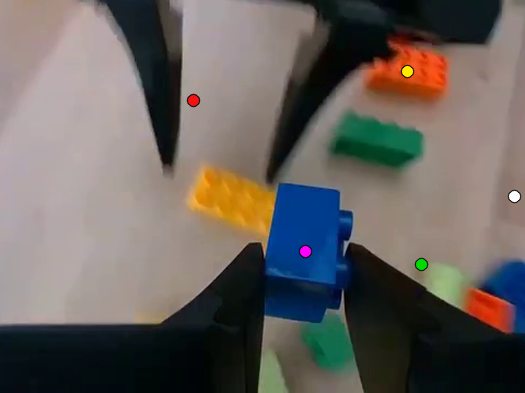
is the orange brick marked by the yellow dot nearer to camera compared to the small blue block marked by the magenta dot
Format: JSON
{"result": false}

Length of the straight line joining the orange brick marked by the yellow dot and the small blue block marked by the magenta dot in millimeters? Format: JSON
{"result_mm": 251}

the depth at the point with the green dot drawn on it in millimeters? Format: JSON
{"result_mm": 273}

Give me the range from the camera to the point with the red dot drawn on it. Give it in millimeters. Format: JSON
{"result_mm": 280}

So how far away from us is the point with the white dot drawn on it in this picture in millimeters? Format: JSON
{"result_mm": 299}

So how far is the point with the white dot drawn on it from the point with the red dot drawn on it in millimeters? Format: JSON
{"result_mm": 281}

